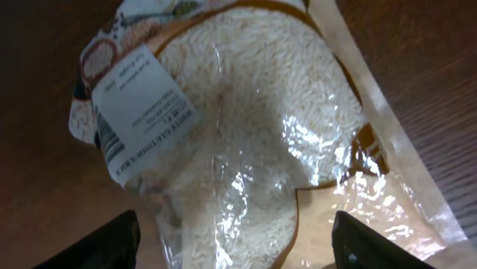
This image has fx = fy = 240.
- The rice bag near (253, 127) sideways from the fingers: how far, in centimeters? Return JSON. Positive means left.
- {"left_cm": -0.7}
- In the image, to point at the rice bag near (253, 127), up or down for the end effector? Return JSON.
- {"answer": "up"}
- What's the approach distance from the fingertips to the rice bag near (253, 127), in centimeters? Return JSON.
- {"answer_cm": 1.8}
